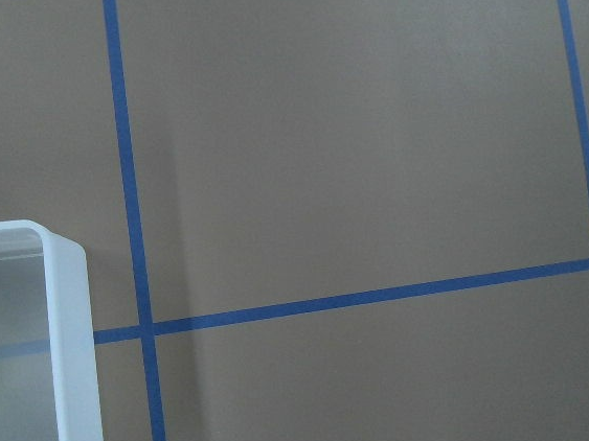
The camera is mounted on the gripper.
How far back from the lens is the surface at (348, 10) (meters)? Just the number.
0.424
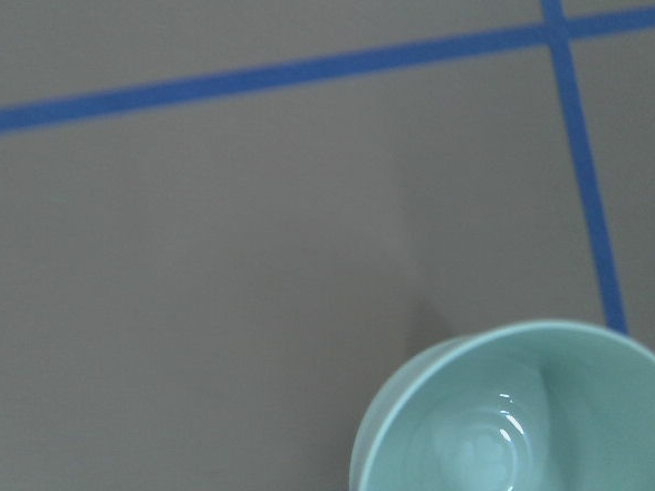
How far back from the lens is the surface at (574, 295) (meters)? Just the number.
0.274
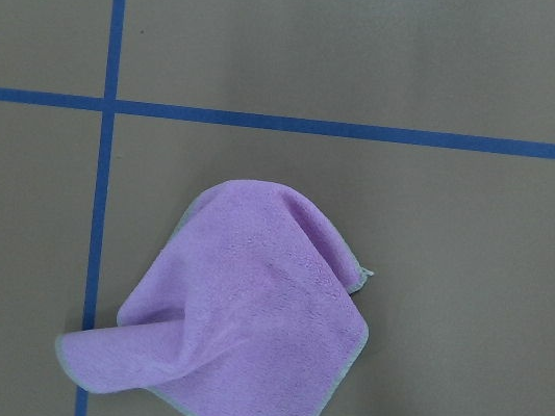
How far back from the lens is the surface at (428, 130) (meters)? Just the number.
0.328
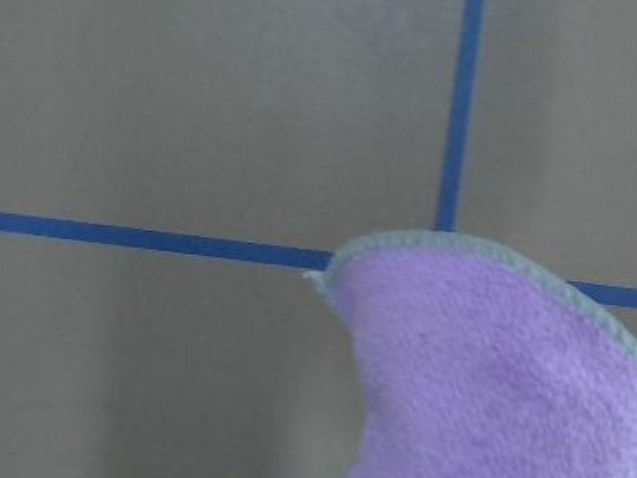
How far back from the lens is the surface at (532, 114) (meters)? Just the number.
0.410
